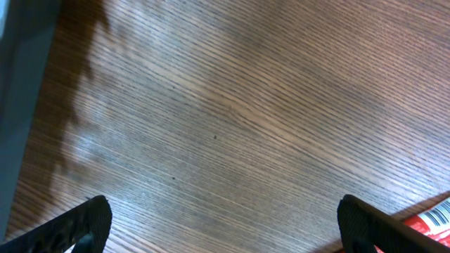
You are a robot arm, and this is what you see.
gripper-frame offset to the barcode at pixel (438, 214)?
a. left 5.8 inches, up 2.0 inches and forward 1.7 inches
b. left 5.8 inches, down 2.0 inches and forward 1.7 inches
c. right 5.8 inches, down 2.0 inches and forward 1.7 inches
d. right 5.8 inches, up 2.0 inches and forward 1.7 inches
c
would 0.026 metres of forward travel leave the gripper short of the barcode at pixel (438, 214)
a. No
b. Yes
b
